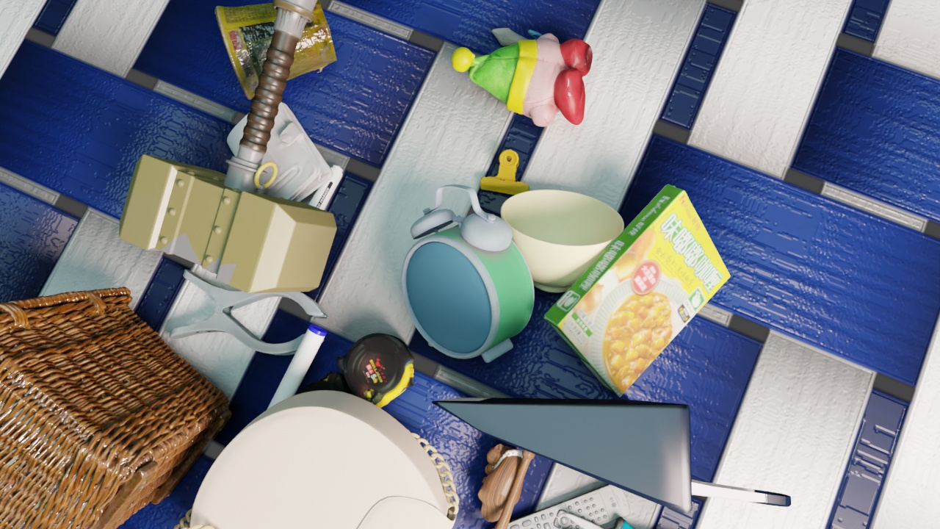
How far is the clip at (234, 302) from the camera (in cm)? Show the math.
Opposite edges: (186, 280), (319, 306)
Actual size ≈ 14.2 cm
Size in the image = √((319 − 186)² + (306 − 280)²) = 136 px
Focal length ≈ 670 px
Distance = focal length × actual size / size in the image = 670 × 14.2 / 136 = 70.0 cm
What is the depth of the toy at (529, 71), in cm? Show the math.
Opposite edges: (451, 65), (591, 65)
Actual size ≈ 14.7 cm
Size in the image = 591 − 451 = 140 px
Distance = focal length × actual size / size in the image = 670 × 14.7 / 140 = 70.3 cm
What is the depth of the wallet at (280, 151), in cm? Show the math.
Opposite edges: (244, 116), (303, 200)
Actual size ≈ 11.0 cm
Size in the image = √((303 − 244)² + (200 − 116)²) = 103 px
Distance = focal length × actual size / size in the image = 670 × 11.0 / 103 = 71.6 cm
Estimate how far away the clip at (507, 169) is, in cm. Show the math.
Opposite edges: (480, 187), (529, 187)
Actual size ≈ 5.2 cm
Size in the image = 529 − 480 = 49 px
Distance = focal length × actual size / size in the image = 670 × 5.2 / 49 = 71.1 cm
